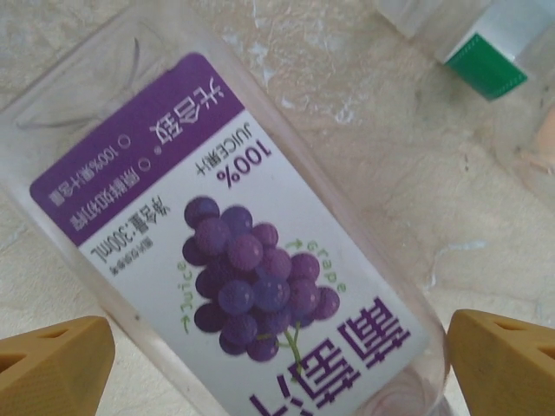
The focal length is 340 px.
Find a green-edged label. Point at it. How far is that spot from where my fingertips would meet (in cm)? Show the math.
Where the fingertips would meet: at (276, 329), depth ~ 9.4 cm
Green-edged label: at (490, 61), depth ~ 9.4 cm
Forward = object depth - fingertip depth = 9.4 - 9.4 = 0.0 cm
Right of the fingertips ~ 6.0 cm
Down from the fingertips ~ -7.5 cm
Total distance = sqrt(forward**2 + right**2 + down**2) = sqrt(0.0**2 + 6.0**2 + (-7.5)**2) = 9.6 cm
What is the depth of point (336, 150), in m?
0.122
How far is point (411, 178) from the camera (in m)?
0.125
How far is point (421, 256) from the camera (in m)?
0.127
